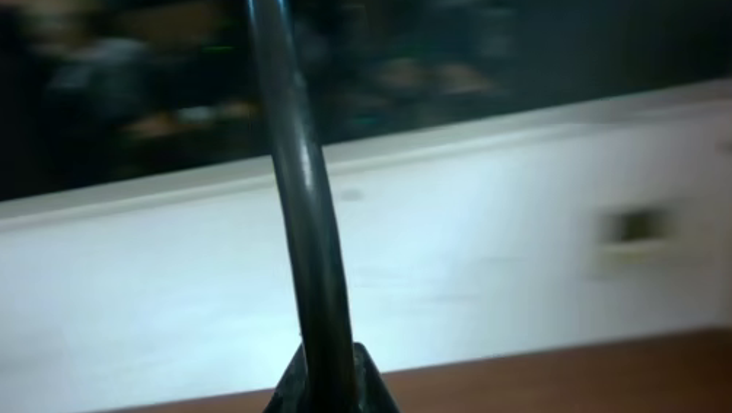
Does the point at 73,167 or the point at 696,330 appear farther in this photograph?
the point at 696,330

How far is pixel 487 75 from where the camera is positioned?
65.8 centimetres

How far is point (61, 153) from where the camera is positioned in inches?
26.03

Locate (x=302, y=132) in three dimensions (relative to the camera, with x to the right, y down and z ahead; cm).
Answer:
(-0.9, -1.1, 6.7)

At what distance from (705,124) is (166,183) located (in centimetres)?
75.2

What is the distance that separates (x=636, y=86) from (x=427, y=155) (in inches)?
12.28

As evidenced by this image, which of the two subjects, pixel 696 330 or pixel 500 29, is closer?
pixel 500 29

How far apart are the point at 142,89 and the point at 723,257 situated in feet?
2.93

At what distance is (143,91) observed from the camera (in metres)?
0.64

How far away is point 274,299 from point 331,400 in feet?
2.25

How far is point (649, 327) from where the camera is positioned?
0.80 metres

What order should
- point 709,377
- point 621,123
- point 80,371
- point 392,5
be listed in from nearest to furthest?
point 392,5 < point 621,123 < point 709,377 < point 80,371

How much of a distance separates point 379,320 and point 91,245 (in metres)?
0.45

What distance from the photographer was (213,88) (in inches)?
25.19

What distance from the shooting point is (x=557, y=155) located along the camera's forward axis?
666 mm

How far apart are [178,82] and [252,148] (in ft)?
0.44

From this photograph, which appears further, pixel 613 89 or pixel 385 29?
pixel 613 89

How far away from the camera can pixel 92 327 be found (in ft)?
2.41

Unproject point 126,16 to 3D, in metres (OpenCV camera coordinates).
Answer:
(-0.314, -0.248, 0.593)

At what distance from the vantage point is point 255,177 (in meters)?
0.66

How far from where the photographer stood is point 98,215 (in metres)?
0.66

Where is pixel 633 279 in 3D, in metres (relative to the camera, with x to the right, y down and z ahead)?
(0.414, 0.113, 0.759)

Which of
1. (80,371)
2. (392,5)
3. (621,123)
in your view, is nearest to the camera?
(392,5)
